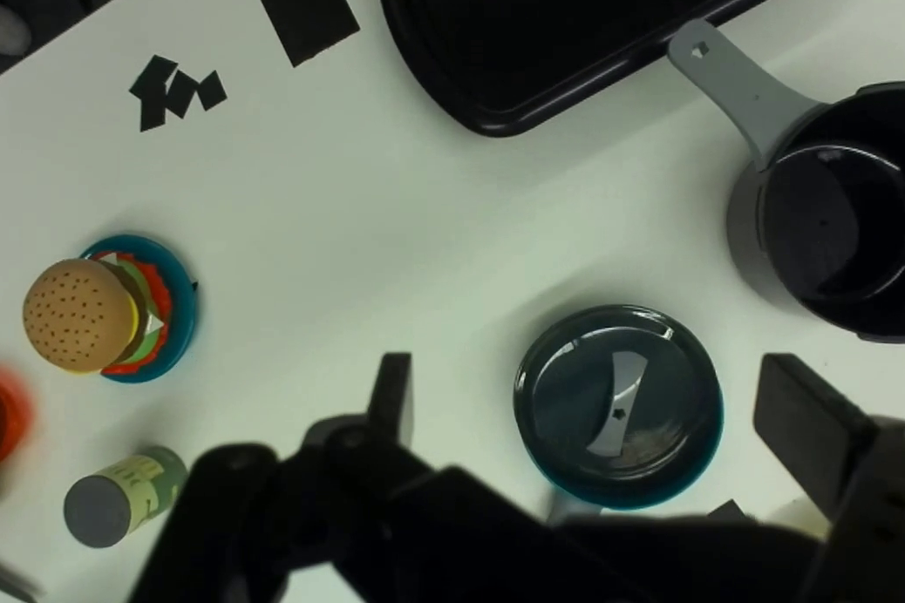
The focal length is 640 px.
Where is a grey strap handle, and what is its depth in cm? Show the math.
Location: (758, 103)
Edge pixels: (675, 33), (785, 132)
Span in the image = sqrt((785 - 675)^2 + (132 - 33)^2) = 148 px
Physical span ≈ 7.0 cm
Distance = focal length * physical span / span in the image = 640 * 7.0 / 148 = 30.3 cm
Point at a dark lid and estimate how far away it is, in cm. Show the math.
Location: (615, 388)
Edge pixels: (586, 310), (651, 503)
Span in the image = sqrt((651 - 586)^2 + (503 - 310)^2) = 204 px
Physical span ≈ 11.4 cm
Distance = focal length * physical span / span in the image = 640 * 11.4 / 204 = 35.8 cm
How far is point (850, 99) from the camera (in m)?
0.285
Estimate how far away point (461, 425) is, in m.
0.403
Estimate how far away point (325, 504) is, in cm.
11.3
